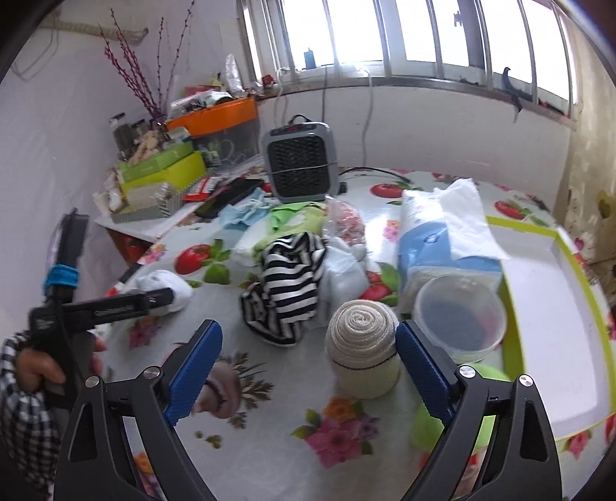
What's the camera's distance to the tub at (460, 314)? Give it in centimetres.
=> That's 12.6 centimetres.
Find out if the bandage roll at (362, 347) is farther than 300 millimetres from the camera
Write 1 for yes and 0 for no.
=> 0
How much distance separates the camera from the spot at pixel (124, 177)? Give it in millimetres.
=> It's 533 millimetres away.
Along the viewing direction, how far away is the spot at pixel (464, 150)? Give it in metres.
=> I'd say 0.466 metres.
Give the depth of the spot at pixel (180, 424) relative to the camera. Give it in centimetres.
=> It's about 14.2 centimetres away.
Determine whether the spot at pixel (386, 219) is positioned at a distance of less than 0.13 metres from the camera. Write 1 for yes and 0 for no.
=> 0
